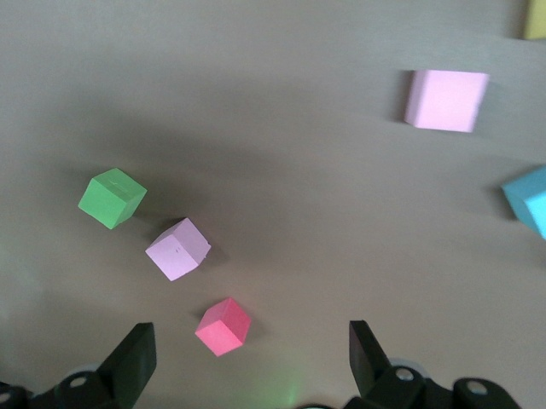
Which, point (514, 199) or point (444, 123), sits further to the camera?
point (514, 199)

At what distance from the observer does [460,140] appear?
42.4 centimetres

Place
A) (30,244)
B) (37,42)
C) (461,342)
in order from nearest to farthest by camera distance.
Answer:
(37,42), (461,342), (30,244)

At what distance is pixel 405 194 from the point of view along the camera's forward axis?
1.513ft

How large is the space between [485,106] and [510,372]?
0.440 m

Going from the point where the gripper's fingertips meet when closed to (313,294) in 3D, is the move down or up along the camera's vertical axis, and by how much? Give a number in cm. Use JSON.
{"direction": "down", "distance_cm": 8.8}

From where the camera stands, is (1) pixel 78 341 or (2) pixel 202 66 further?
(1) pixel 78 341

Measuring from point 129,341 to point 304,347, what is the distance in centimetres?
51.8

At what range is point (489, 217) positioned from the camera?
454 millimetres

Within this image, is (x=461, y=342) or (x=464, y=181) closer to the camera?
(x=464, y=181)

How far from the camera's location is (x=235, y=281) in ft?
1.860

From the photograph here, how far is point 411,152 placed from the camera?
43.9 centimetres

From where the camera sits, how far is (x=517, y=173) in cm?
42.7

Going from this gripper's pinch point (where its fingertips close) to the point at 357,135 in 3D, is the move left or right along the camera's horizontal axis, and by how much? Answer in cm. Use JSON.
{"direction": "right", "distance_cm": 12.1}

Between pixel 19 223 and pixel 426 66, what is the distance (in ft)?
2.353

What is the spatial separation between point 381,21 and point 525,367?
22.58 inches

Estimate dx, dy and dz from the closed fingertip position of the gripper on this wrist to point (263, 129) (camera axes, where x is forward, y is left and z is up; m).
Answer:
(0.298, 0.006, 0.167)

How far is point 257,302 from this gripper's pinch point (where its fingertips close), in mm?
425

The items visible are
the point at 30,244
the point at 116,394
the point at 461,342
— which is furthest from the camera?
the point at 30,244

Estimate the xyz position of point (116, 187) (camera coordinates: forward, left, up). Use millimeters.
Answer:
(476, 230, 26)

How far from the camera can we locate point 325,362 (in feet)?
1.963

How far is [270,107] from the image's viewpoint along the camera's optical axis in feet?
1.473

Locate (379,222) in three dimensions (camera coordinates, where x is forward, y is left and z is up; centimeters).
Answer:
(48.3, -15.2, -2.5)

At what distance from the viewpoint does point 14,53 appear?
48.4 centimetres

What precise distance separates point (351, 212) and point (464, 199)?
0.152 metres

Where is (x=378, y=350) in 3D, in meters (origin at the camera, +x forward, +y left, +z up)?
(0.120, -0.038, -0.053)
